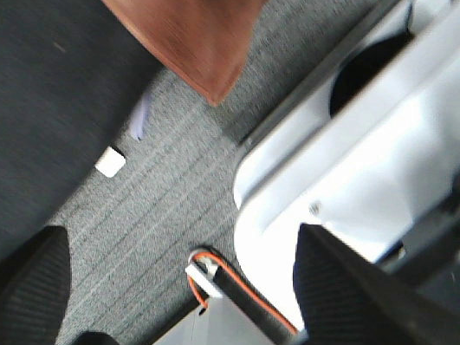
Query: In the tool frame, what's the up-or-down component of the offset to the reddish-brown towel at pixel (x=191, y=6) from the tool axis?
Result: 6.0 centimeters up
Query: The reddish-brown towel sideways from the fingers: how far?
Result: 0.8 centimeters right
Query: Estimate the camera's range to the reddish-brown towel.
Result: 22.6 centimeters
